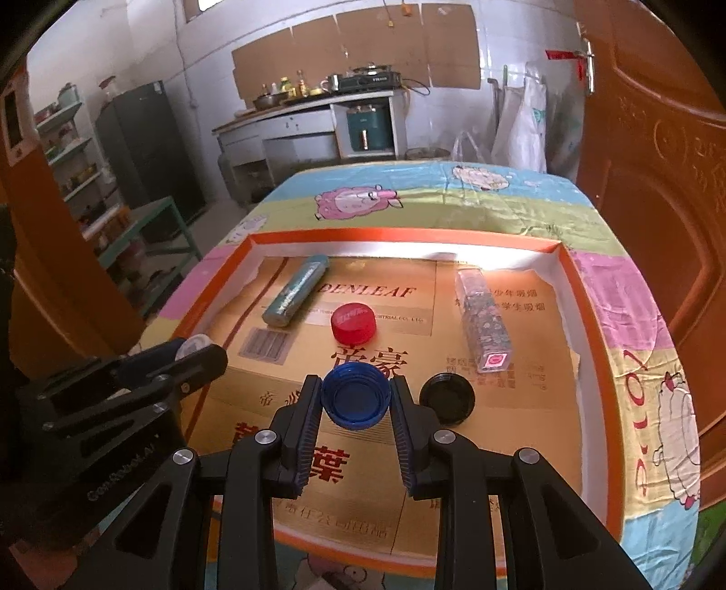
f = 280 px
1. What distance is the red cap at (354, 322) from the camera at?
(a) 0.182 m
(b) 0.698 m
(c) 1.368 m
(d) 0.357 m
a
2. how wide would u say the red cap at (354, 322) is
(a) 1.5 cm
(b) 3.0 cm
b
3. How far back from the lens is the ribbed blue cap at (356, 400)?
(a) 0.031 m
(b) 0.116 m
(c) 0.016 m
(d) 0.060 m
b
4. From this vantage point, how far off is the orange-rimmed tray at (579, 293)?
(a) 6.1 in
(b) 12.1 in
a
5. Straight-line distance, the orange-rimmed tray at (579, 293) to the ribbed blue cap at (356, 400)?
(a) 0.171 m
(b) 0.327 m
a
